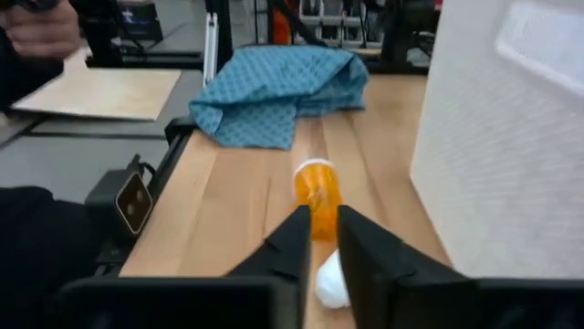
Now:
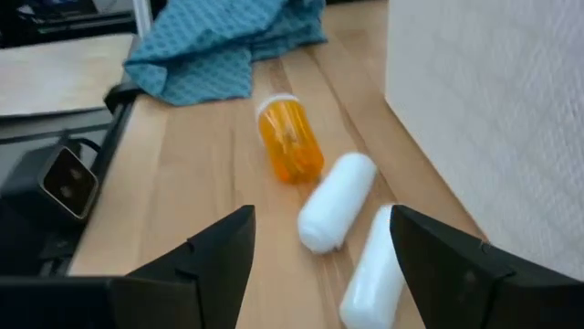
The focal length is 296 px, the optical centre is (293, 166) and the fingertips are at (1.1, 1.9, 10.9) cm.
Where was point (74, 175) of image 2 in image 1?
[138, 197]
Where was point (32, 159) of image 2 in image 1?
[110, 179]
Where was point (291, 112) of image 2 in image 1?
[325, 176]
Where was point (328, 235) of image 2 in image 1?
[340, 293]
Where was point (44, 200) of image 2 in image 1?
[115, 214]
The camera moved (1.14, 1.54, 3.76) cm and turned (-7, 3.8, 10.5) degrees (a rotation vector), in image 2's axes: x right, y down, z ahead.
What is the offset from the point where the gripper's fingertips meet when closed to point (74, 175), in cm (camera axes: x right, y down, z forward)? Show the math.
In image 1: (138, 197)
Lens distortion: small
Corrected for the turn = (138, 197) rotated by (7, -3.8, -10.5) degrees = (119, 192)
Disparity in x = 119 - 74 = 45 px
Pixels from centre = 119 - 293 = -174 px
Depth = (focal length × move right - pixels from centre × move ahead) / disparity = (296 × 1.14 - (-174) × 3.76) / 45 = (337.44 - (-654.24)) / 45 = 991.68 / 45 = 22.0 cm
Right of the camera ≈ -16.5 cm
Down from the camera ≈ 0.7 cm
From the fingertips = (right, down, depth) - fingertips = (-16.5, 0.7, 22.0) - (1.1, 1.9, 10.9) = (-17.6, -1.2, 11.1) cm
Would closing now pinch that exact spot? no
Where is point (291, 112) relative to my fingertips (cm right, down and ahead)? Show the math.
In image 1: (325, 176)
Lens distortion: small
Corrected for the turn = (325, 176) rotated by (7, -3.8, -10.5) degrees = (303, 136)
Disparity in y = 136 - 112 = 24 px
Pixels from centre = 136 - 166 = -30 px
Depth = (focal length × move down - pixels from centre × move ahead) / disparity = (296 × 1.54 - (-30) × 3.76) / 24 = (455.84 - (-112.8)) / 24 = 568.64 / 24 = 23.7 cm
Right of the camera = (x - centre x) × depth / focal length = (291 - 293) × 23.7 / 296 = -0.2 cm
Down from the camera = (y - centre y) × depth / focal length = (112 - 166) × 23.7 / 296 = -4.3 cm
From the fingertips = (right, down, depth) - fingertips = (-0.2, -4.3, 23.7) - (1.1, 1.9, 10.9) = (-1.3, -6.2, 12.8) cm
Would closing now pinch that exact spot? no
